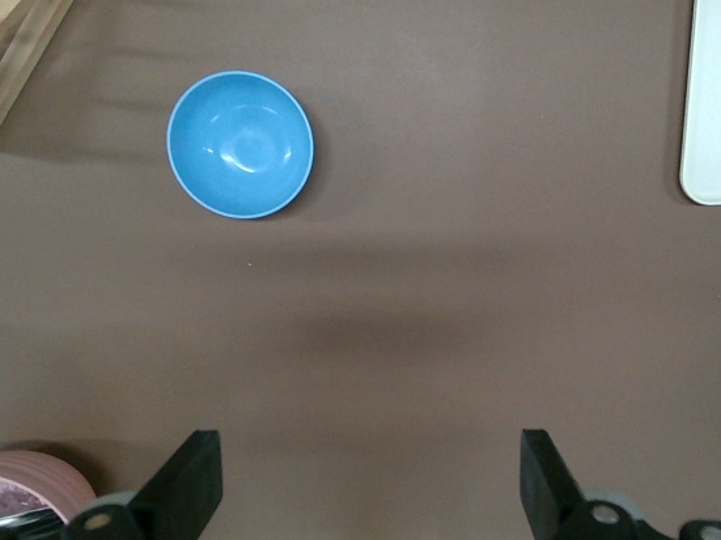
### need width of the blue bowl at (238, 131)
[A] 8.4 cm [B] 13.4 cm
[B]

